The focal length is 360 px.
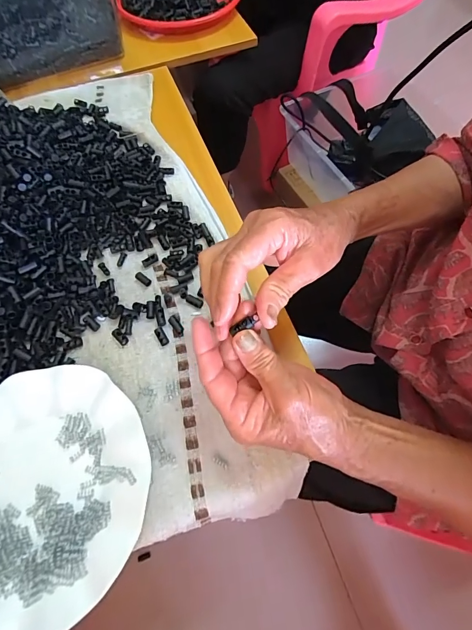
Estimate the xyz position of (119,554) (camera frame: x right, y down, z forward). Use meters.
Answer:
(-0.087, 0.169, 0.313)

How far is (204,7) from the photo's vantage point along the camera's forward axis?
1.825 ft

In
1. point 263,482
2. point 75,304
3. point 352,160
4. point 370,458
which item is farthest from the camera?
point 352,160

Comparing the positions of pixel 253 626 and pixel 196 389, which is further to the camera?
pixel 253 626

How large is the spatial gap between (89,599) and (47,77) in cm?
65.2

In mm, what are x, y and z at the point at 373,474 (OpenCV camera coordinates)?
(100, 107, 292)

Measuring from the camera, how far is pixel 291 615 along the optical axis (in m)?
0.765

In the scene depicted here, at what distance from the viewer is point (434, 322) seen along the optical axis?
0.338 m

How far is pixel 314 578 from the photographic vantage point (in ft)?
2.593

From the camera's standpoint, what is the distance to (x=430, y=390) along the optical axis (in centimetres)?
37.2

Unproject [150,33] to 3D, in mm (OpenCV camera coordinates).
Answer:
(-153, -504, 543)

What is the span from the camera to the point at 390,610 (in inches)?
29.85

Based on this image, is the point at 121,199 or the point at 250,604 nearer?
the point at 121,199

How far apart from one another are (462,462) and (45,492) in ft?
1.108

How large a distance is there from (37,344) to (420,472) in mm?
357

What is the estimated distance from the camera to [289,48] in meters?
0.662

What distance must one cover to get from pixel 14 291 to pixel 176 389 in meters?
0.191

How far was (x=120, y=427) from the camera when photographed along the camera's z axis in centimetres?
34.4

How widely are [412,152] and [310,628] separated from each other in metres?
0.894

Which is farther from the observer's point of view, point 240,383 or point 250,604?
point 250,604

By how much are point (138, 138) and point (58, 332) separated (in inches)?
10.96

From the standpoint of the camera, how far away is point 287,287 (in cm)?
27.4

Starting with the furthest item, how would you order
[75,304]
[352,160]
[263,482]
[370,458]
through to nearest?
[352,160]
[75,304]
[263,482]
[370,458]
